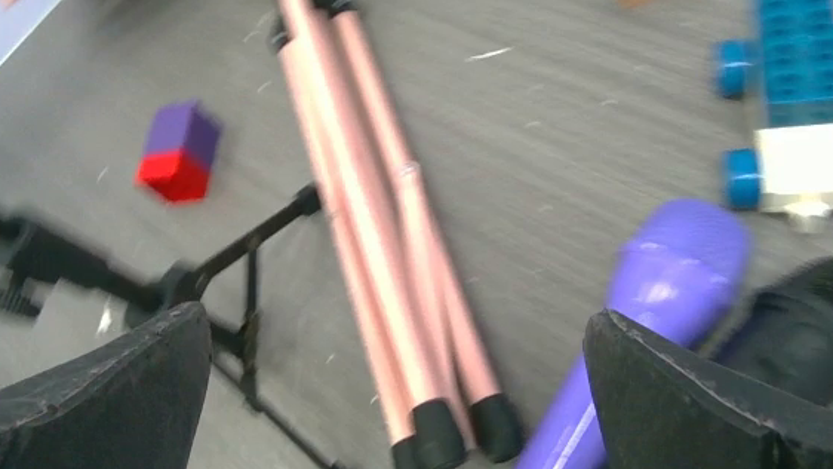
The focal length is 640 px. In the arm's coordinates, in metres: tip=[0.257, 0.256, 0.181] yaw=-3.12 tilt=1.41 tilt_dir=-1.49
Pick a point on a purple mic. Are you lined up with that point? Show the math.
Purple mic: at (663, 284)
Where the gripper would land, going straight down: (512, 450)
Error right in the picture: about 0.070 m
Error up in the picture: about 0.055 m
Picture right, in the arm's axes = (cos(yaw), sin(yaw)) = (cos(-3.12), sin(-3.12)) = (-1.000, -0.022)
Picture up, in the arm's axes = (-sin(yaw), cos(yaw)) = (0.022, -1.000)
Move = error right * picture right + error up * picture up = 0.070 * (-1.000, -0.022) + 0.055 * (0.022, -1.000) = (-0.069, -0.057) m
Target = tip + move = (0.257, 0.256) + (-0.069, -0.057) = (0.188, 0.199) m
Distance to move = sqrt((-0.069)^2 + (-0.057)^2) = 0.089 m
Lined up (within 0.02 m)? 0.089 >= 0.02, so no
